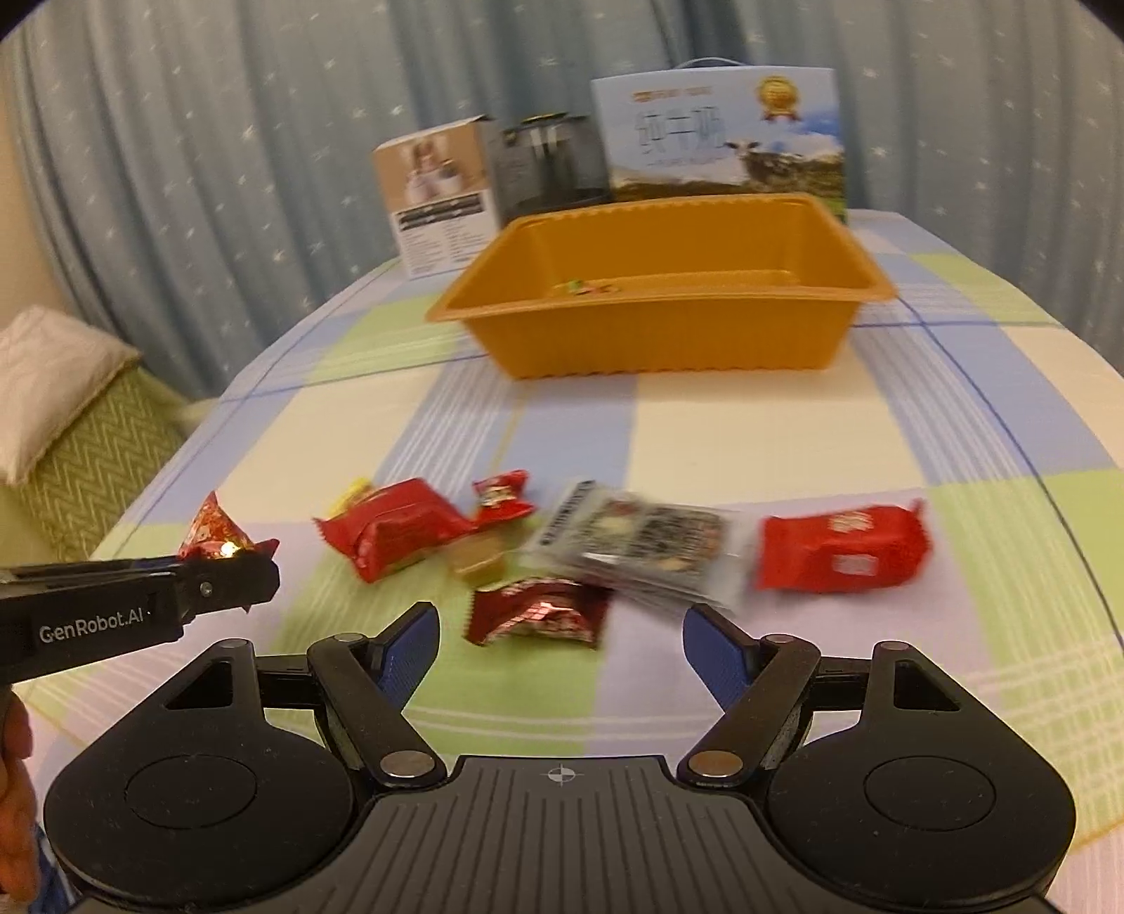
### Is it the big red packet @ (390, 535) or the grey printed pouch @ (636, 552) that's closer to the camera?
the grey printed pouch

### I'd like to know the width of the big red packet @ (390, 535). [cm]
3.6 centimetres

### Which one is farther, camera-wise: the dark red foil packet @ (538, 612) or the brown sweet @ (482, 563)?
the brown sweet

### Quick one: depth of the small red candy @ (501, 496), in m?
0.229 metres

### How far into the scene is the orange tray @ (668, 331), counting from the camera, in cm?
28.4 centimetres

